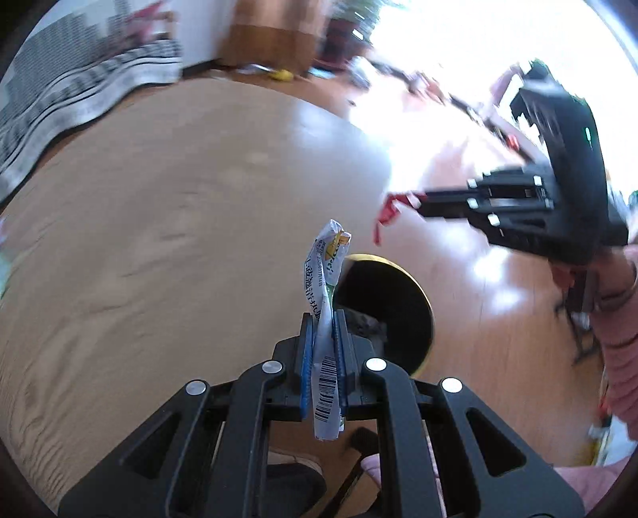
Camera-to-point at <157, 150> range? 252 mm
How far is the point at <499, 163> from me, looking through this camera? 1794 mm
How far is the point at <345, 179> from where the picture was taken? 280 mm
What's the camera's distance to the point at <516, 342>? 740 mm
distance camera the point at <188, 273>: 180 mm
